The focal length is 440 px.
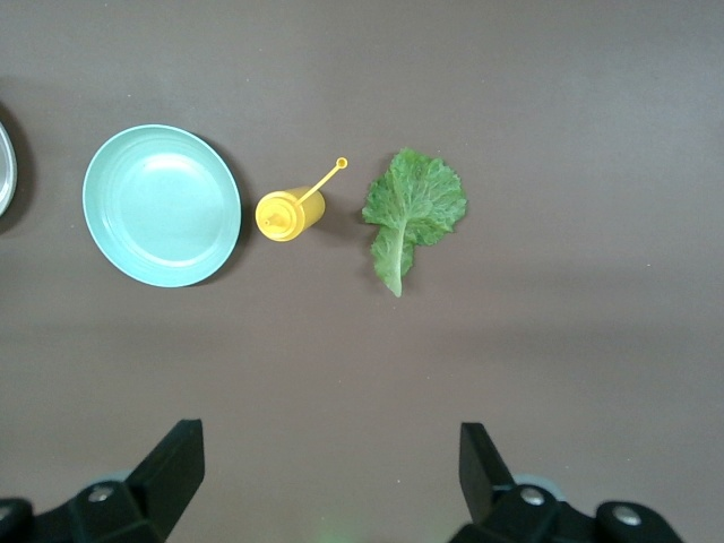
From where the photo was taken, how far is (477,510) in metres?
0.123

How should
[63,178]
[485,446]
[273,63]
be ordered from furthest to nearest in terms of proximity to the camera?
[63,178], [273,63], [485,446]

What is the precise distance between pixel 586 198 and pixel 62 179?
2.165ft

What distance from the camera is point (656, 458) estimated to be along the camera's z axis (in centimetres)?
60.7

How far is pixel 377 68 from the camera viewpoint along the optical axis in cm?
50.8

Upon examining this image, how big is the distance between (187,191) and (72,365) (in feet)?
1.027

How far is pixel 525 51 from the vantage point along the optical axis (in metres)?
0.496

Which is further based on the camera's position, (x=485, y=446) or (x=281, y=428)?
(x=281, y=428)

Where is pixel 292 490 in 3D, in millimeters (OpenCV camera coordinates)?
(-108, 324, 649)

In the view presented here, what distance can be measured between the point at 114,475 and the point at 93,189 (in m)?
0.431

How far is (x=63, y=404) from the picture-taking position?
2.082 feet

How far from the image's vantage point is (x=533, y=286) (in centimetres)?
56.0

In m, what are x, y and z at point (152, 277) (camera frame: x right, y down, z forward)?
(-0.274, 0.006, 0.561)

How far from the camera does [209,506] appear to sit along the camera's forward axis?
2.177 ft

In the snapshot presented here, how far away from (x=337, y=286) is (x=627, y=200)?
0.373m

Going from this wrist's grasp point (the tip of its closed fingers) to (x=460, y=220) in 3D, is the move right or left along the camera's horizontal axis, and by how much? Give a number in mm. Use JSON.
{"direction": "right", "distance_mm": 130}

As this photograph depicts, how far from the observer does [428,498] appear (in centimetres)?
64.0

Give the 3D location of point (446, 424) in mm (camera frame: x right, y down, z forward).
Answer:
(114, 212, 611)

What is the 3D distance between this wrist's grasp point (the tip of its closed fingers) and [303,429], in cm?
49.4

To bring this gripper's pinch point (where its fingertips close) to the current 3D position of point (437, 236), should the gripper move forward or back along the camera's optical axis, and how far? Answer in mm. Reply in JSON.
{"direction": "forward", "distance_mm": 384}

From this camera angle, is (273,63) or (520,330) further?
(520,330)

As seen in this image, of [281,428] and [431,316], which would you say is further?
[281,428]

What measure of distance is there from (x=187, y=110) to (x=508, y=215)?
16.31 inches

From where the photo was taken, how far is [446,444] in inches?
24.33

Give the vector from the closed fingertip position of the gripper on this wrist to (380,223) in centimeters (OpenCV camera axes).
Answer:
(3.0, -12.0, 36.9)

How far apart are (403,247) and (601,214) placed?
246mm

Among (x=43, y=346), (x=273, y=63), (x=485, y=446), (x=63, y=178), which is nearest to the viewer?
(x=485, y=446)
